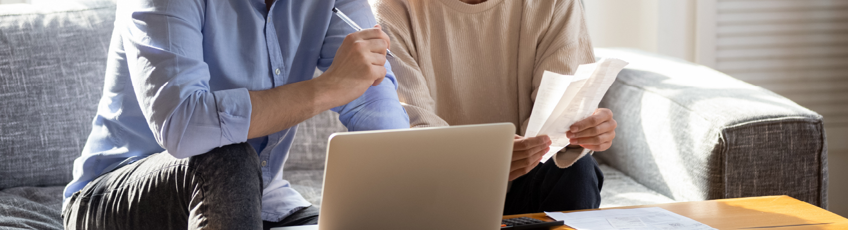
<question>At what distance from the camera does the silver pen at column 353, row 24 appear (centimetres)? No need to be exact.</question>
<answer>149 cm</answer>
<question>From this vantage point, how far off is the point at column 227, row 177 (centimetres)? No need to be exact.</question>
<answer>124 cm</answer>
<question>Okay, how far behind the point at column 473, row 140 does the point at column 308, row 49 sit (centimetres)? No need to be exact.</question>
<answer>47 cm</answer>
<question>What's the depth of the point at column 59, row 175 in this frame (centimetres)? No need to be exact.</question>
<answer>199 cm</answer>
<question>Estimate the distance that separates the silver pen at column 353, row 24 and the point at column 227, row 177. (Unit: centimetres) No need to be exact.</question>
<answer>39 cm</answer>
